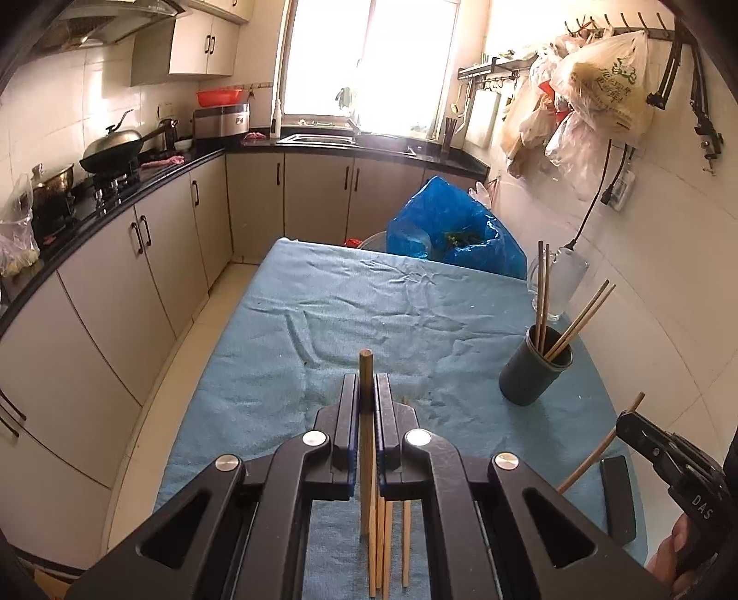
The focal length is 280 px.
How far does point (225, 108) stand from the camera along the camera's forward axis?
1.07m

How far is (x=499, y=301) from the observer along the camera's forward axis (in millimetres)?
566

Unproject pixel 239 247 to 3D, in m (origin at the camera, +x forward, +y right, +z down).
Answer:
(1.691, -0.826, -0.398)

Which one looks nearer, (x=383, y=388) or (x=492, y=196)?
(x=383, y=388)

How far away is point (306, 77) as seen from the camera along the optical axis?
1486 millimetres

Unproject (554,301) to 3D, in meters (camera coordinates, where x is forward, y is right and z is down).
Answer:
(0.526, 0.416, -0.017)

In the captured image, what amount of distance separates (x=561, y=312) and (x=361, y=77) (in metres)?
1.93

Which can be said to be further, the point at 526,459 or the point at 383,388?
the point at 526,459

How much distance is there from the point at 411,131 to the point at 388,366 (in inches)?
74.42

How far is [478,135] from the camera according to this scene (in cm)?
133.9

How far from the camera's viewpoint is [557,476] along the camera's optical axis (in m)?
0.28

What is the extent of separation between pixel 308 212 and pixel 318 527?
60.67 inches

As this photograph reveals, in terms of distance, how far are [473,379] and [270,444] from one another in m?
0.30

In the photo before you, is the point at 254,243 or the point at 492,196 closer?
the point at 492,196

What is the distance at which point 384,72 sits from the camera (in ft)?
4.76

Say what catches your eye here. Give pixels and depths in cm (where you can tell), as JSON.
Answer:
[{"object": "wooden chopstick", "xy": [367, 462]}, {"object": "blue cloth", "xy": [369, 314], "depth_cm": 47.5}]

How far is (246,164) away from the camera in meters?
1.32

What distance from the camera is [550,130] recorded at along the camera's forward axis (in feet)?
2.22
